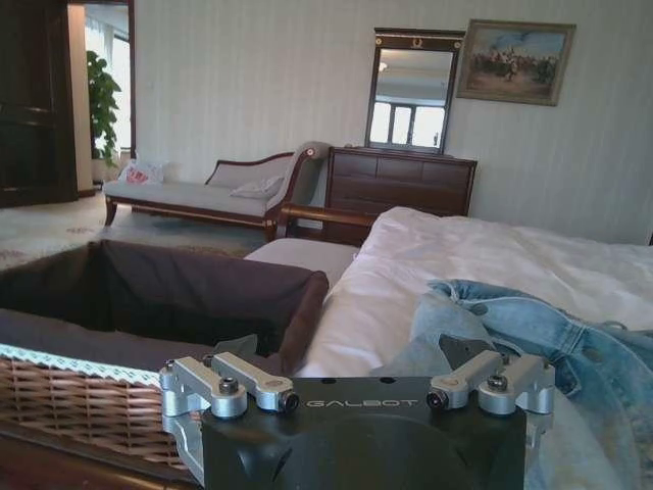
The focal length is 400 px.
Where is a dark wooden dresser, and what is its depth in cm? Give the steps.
Pixel: (372, 181)
Opposite edges: (328, 176), (470, 190)
Apparent span = √((470 − 328)² + (190 − 176)²) = 143 px
True span ≈ 113.3 cm
Distance from the camera = focal length × true span ÷ apparent span = 400 × 113.3 ÷ 143 = 316.9 cm
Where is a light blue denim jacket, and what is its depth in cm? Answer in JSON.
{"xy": [602, 361], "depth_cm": 42.2}
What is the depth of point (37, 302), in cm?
59.2
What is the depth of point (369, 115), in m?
3.54
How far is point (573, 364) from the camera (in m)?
0.45
